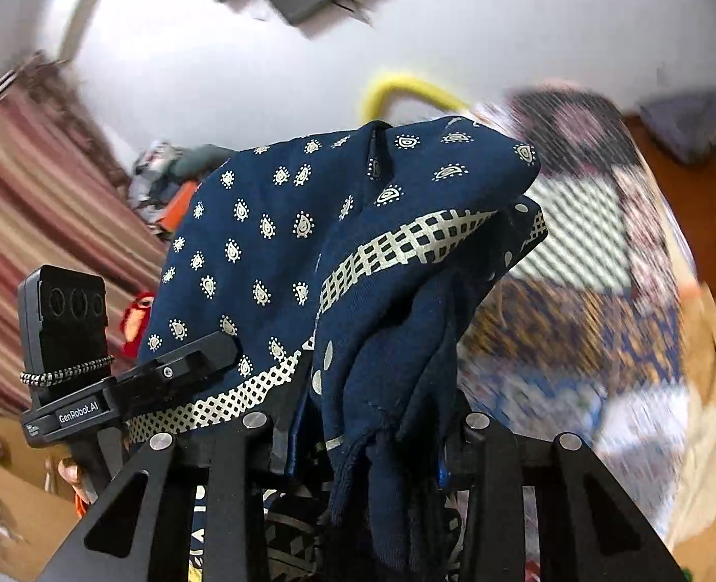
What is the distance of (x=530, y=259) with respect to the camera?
0.383m

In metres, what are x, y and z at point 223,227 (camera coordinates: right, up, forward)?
(-0.068, 0.032, 0.146)

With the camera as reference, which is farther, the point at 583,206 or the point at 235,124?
the point at 235,124

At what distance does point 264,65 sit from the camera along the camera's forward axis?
1.093m

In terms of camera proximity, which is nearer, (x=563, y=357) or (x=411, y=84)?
(x=563, y=357)

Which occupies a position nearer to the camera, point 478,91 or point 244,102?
point 478,91

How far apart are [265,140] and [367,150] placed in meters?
1.607

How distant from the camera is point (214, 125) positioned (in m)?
1.406

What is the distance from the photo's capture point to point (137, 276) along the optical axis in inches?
57.80

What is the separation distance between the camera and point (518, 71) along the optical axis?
2.989 feet

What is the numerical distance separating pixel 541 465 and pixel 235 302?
136 mm

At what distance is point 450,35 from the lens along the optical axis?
0.863 meters

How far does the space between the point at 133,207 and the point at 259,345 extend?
1.934 meters

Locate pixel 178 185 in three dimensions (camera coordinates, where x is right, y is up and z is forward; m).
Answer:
(-0.876, 0.509, 1.294)

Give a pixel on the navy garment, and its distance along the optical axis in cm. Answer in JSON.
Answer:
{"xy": [279, 252], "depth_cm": 13.7}

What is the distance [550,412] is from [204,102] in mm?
1796

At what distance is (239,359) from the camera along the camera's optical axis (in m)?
0.135

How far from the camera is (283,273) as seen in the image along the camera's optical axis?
0.450ft
